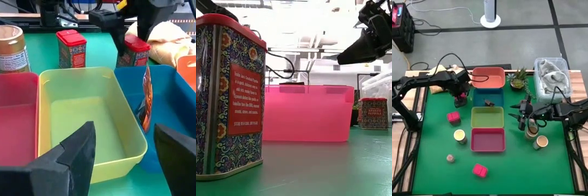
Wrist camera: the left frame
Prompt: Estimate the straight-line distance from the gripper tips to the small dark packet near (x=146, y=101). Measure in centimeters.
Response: Something like 13.0 centimeters.

